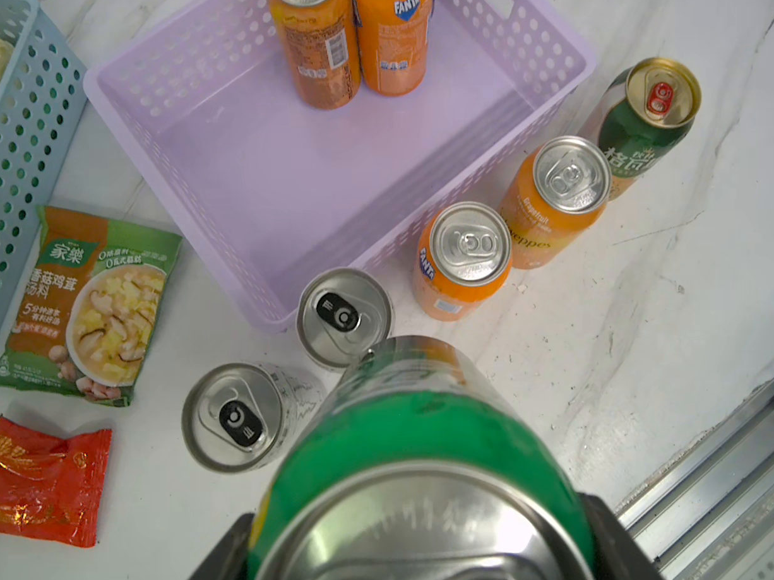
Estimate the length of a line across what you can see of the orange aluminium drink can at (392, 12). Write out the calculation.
Actual size ≈ 5.9 cm
Opposite edges: (356, 12), (430, 12)
Size in the image = 430 - 356 = 74 px
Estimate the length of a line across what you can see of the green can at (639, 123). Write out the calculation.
Actual size ≈ 6.0 cm
Opposite edges: (608, 89), (666, 153)
Size in the image = sqrt((666 - 608)^2 + (153 - 89)^2) = 86 px
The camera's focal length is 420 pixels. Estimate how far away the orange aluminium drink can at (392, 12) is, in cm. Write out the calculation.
Distance from the camera = focal length * actual size / size in the image = 420 * 5.9 / 74 = 33.5 cm
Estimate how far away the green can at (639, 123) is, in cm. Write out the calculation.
Distance from the camera = focal length * actual size / size in the image = 420 * 6.0 / 86 = 29.3 cm
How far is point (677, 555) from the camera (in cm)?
34.9
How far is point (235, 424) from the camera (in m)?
0.225
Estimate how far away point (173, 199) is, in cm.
31.3
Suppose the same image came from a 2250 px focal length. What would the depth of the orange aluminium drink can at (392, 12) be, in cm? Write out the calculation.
Distance from the camera = focal length * actual size / size in the image = 2250 * 5.9 / 74 = 179.4 cm
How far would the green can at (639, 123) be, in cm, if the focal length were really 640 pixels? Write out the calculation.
Distance from the camera = focal length * actual size / size in the image = 640 * 6.0 / 86 = 44.7 cm
